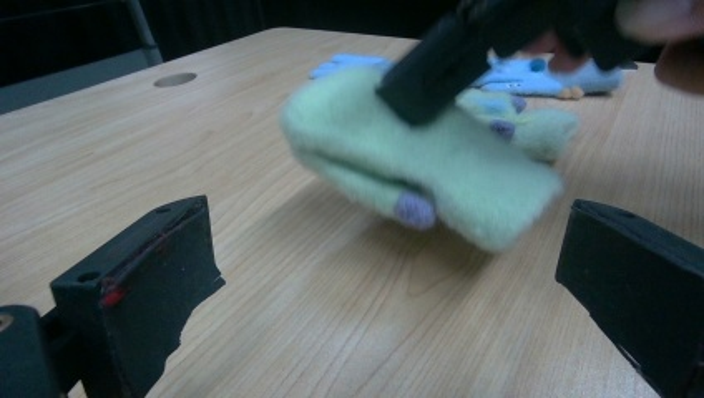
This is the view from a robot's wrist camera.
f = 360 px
### How much distance separates the camera from the spot at pixel [420, 92] in millimetres?
138 millimetres.

### How far from the spot at pixel [510, 97] is the spot at pixel [420, 92] in millimetres?
160 millimetres.

### The spot at pixel [351, 70] to the spot at pixel [683, 100], how far in millimetres?
298 millimetres.

### Need depth of the spot at pixel [683, 100] from the camera. Use millimetres.
287 millimetres.

### Work out how far the spot at pixel [48, 68] is from the camera's viewpoint. Use millimetres.
1342 millimetres.

### distance from camera to the spot at pixel [510, 97] in millimetres?
265 millimetres.

